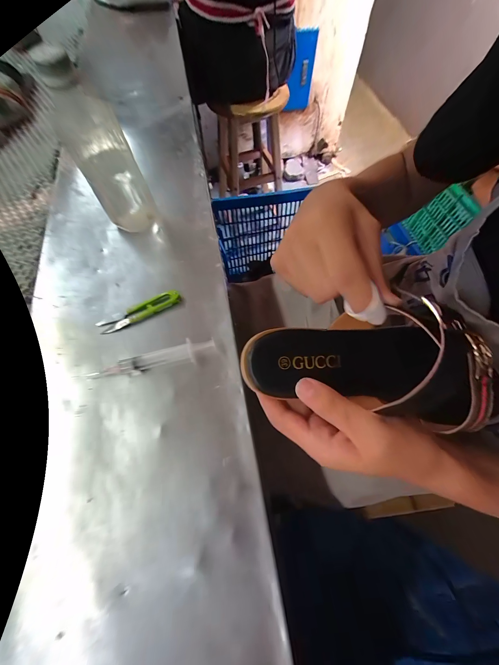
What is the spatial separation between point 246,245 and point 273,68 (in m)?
0.546

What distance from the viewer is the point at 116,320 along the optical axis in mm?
293

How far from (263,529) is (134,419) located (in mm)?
161

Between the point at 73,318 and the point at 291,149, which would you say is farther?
the point at 291,149

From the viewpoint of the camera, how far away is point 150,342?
0.286m

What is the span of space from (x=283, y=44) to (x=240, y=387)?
0.990 metres

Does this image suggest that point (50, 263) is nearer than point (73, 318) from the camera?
No

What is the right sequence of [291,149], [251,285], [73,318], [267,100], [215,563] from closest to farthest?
[215,563] < [73,318] < [251,285] < [267,100] < [291,149]

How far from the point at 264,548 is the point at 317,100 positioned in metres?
1.807

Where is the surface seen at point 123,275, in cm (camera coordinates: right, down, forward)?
(-17.2, -7.9, 32.5)

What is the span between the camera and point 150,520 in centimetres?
21.2

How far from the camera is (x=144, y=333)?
28.9 centimetres

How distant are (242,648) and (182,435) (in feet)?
0.532

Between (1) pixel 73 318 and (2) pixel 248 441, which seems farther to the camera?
(1) pixel 73 318

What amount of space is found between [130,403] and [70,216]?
31.0cm

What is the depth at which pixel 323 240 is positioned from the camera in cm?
17.1

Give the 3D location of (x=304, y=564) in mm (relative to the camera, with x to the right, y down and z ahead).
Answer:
(101, 430, 440)

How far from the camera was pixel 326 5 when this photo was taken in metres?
0.985

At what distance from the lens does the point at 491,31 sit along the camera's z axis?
1.434m

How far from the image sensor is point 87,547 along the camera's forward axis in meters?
0.205

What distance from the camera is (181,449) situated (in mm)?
236

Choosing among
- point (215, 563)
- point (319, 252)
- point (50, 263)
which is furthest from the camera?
point (50, 263)

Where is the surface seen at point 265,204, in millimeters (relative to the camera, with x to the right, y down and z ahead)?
(65, -510, 943)
